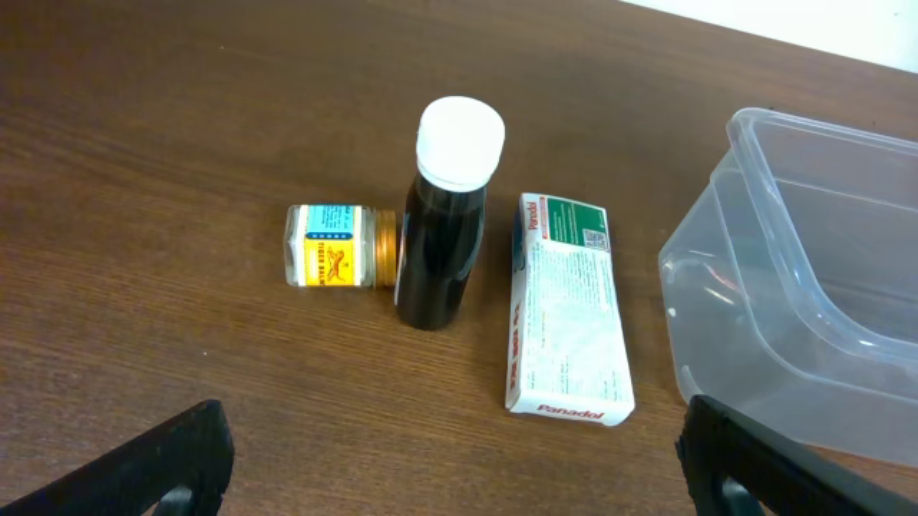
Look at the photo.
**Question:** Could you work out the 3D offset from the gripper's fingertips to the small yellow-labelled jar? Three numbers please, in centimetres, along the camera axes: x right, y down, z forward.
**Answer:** (-5.4, -4.4, 11.6)

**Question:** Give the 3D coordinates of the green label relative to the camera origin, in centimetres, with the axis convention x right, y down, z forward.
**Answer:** (6.5, -1.7, 25.6)

